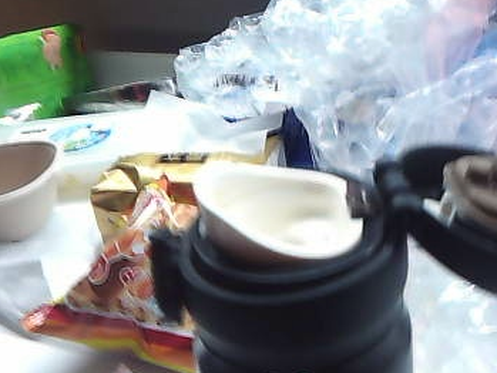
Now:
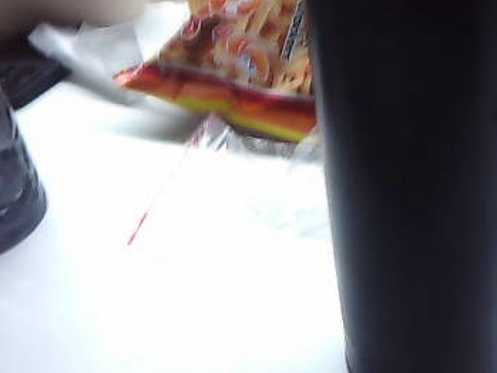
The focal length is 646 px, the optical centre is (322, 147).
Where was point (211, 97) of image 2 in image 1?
[120, 338]
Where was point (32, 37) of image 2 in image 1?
out of view
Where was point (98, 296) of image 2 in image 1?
out of view
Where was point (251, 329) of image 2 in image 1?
out of view
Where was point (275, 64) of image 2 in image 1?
hidden
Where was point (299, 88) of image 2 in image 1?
hidden
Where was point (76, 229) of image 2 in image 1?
out of view
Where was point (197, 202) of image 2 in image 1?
out of view
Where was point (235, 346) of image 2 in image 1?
out of view
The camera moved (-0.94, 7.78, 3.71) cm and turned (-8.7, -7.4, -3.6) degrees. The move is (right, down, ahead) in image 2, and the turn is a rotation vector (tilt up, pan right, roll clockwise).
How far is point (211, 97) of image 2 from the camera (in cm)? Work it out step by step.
Match in image 1: (120, 338)
Lens distortion: small
Corrected for the turn = (120, 338) rotated by (8.7, 7.4, 3.6) degrees = (205, 221)
Disparity in y = 221 − 97 = 124 px
Pixels from centre = 221 − 147 = 74 px
Depth = (focal length × move down − pixels from centre × move ahead) ÷ disparity = (646 × 7.78 − 74 × 3.71) ÷ 124 = (5025.88 − 274.54) ÷ 124 = 4751.34 ÷ 124 = 38.3 cm
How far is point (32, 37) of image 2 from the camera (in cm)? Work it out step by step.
Match in image 1: out of view, so can't triangulate
Depth by eye ≈ 49.3 cm
